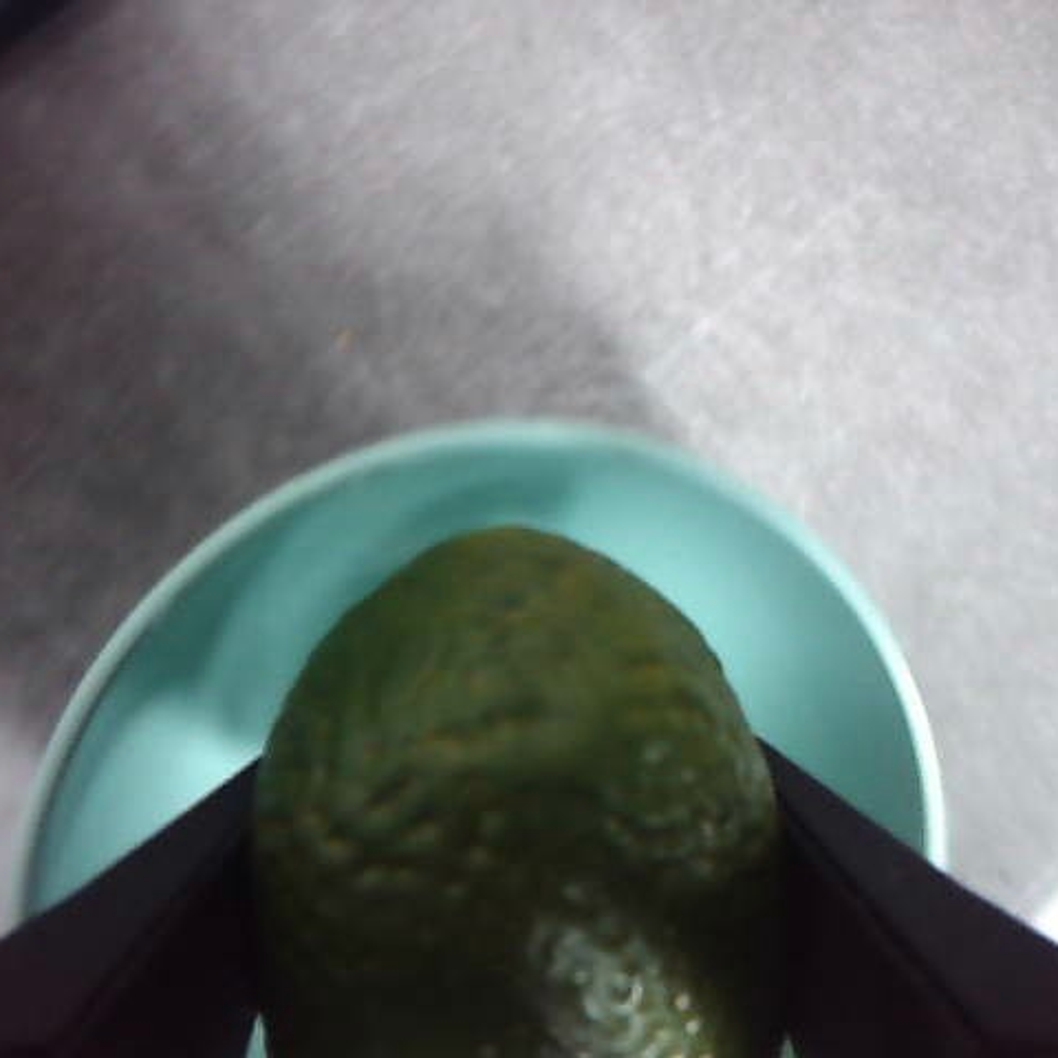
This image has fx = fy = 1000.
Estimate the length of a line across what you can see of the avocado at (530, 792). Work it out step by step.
True size ≈ 4.8 cm
Edge pixels: (256, 792), (772, 792)
Size in pixels = 772 - 256 = 516 px
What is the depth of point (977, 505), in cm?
20.6
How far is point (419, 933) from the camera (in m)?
0.079
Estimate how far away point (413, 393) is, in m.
0.176
